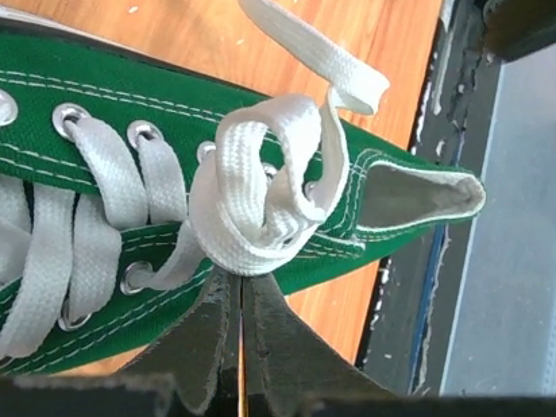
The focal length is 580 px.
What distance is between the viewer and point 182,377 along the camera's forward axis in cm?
7.8

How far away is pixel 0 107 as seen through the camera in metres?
0.106

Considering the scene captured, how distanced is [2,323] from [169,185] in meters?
0.045

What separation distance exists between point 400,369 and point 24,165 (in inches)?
12.13

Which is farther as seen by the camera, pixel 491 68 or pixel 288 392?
pixel 491 68

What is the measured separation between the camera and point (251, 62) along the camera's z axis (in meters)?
0.236

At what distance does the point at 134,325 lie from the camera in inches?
5.60

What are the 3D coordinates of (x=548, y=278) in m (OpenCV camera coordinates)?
(0.308, 0.080, 0.682)

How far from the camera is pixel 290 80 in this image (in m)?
0.259

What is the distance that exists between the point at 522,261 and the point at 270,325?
547 millimetres

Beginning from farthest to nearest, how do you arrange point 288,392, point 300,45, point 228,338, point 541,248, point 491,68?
point 541,248 > point 491,68 > point 300,45 > point 228,338 > point 288,392

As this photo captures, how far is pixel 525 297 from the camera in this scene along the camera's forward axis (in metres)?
0.603

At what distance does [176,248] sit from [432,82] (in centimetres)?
29.7

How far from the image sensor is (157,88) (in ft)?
0.475

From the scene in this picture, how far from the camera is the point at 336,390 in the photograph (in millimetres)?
74

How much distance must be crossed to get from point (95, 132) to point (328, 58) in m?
0.081

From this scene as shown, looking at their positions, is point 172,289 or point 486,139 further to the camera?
point 486,139

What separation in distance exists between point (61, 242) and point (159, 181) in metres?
0.026

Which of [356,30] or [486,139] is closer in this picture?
[356,30]

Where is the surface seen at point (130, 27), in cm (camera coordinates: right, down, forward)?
(-4.8, -5.8, 18.5)

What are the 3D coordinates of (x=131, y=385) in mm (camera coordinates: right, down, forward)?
(-9, 10, 34)

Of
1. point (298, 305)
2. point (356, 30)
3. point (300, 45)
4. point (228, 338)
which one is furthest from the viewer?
point (356, 30)

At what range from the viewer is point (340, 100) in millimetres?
181
